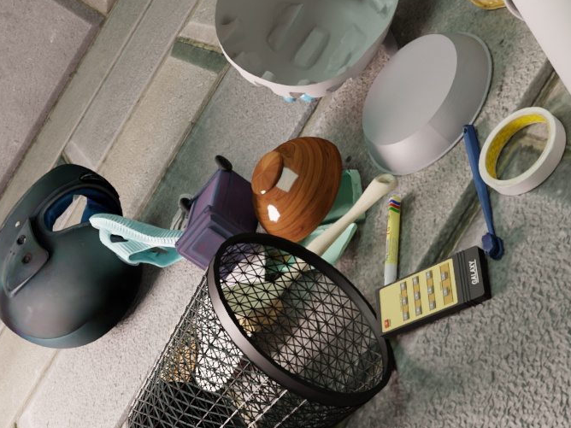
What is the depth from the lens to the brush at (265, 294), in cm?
93.1
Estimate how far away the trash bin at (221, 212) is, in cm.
107.7
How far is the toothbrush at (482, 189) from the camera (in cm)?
82.9
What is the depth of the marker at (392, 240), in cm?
90.0
